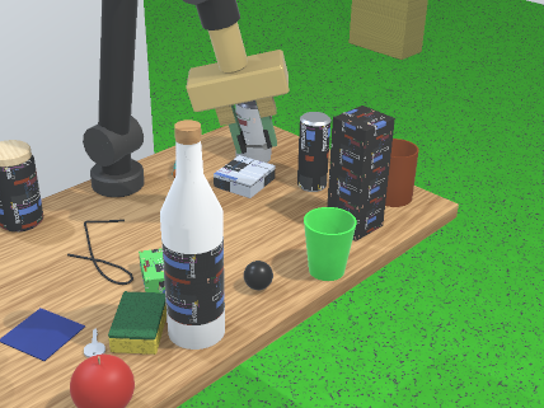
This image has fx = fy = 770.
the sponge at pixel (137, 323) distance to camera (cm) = 99.9
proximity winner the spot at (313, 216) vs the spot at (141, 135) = spot at (313, 216)
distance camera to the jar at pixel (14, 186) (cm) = 119.0
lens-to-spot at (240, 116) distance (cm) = 139.8
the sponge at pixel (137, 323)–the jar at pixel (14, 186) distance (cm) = 34.2
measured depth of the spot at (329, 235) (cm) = 108.3
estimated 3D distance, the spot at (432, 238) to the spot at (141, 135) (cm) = 164.4
